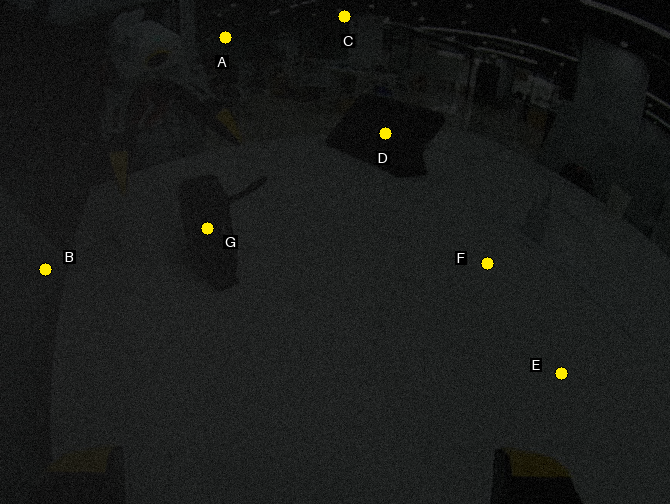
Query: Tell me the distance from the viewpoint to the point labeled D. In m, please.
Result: About 0.576 metres.
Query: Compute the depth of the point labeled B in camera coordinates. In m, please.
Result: About 0.277 metres.
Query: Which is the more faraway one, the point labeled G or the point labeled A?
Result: The point labeled A.
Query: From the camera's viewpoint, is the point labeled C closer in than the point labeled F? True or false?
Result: False.
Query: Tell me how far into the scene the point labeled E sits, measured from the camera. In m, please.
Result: About 0.227 metres.
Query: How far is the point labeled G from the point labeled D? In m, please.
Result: About 0.417 metres.
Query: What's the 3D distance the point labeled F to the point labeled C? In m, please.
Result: About 6.217 metres.
